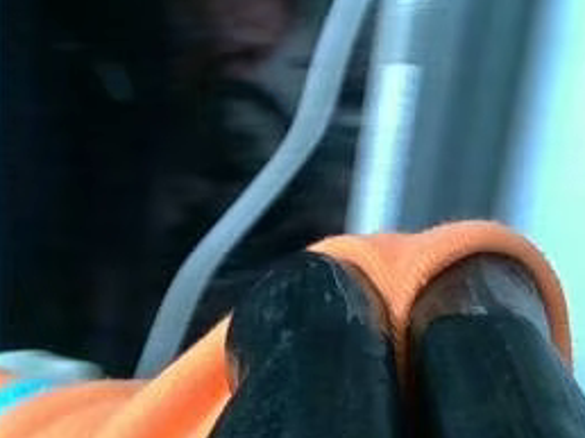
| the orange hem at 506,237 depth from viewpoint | 9 centimeters |
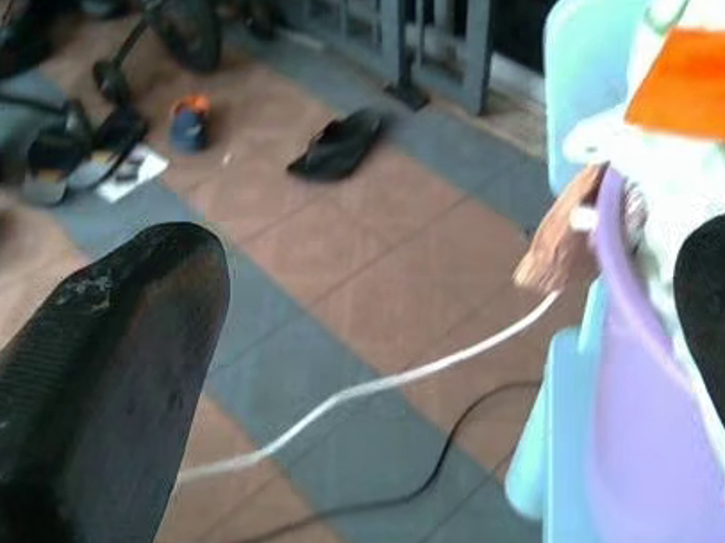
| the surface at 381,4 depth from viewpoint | 129 centimeters |
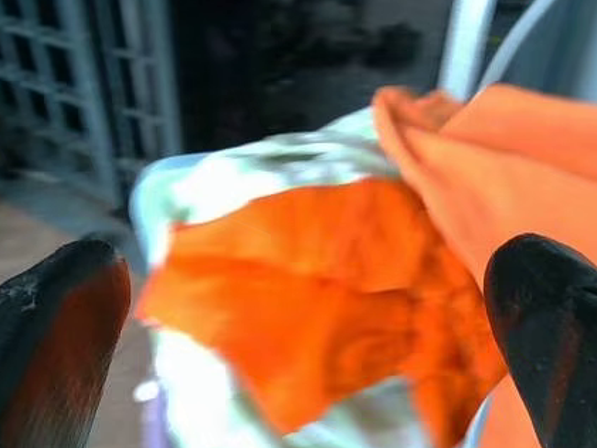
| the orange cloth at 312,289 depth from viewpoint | 25 centimeters |
